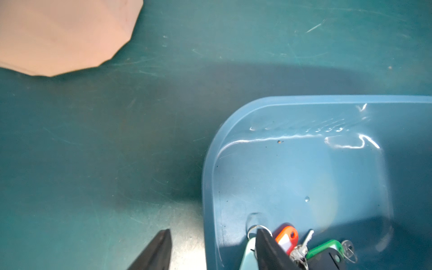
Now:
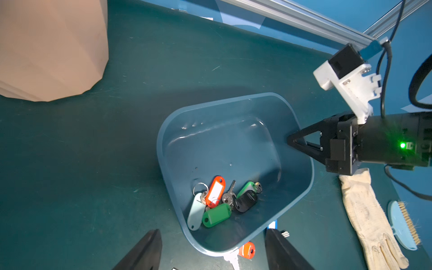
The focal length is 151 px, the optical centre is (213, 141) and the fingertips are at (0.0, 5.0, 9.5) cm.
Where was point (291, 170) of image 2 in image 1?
[414, 228]
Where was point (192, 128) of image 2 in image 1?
[262, 131]
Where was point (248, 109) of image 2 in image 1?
[357, 117]
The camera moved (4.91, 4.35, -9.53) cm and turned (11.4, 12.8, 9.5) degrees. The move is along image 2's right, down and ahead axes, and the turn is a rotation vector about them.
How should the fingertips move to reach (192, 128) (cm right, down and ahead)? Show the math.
Same point in image 1: (262, 131)
Lens distortion: small
With the camera's turn undone = (262, 131) rotated by (-11.4, -12.8, -9.5) degrees = (227, 156)
Disparity in x = 227 - 192 = 35 px
Pixels from centre = 227 - 213 = 14 px
Depth = (focal length * move right - pixels from centre * move ahead) / disparity = (151 * 4.91 - 14 * (-9.53)) / 35 = (741.41 - (-133.42)) / 35 = 874.83 / 35 = 25.0 cm
Right of the camera: about -3.6 cm
Down from the camera: about -2.0 cm
Offset = (right, down, depth) - fingertips = (-3.6, -2.0, 25.0) - (0.0, 5.0, 9.5) = (-3.6, -7.0, 15.5) cm
Between the fingers? no
